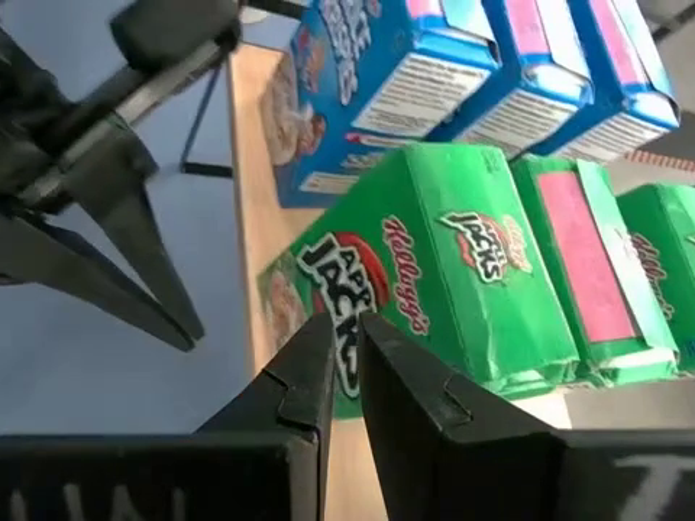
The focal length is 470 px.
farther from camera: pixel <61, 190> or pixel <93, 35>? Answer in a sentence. Pixel <93, 35> is further away.
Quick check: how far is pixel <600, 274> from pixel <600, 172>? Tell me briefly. About 4.1 centimeters.
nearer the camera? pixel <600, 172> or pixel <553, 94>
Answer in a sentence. Pretty sure it's pixel <600, 172>.
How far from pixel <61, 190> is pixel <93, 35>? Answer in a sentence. They're about 32.8 centimeters apart.
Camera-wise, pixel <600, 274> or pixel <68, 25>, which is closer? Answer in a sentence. That's pixel <600, 274>.
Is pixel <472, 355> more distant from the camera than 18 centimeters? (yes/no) No
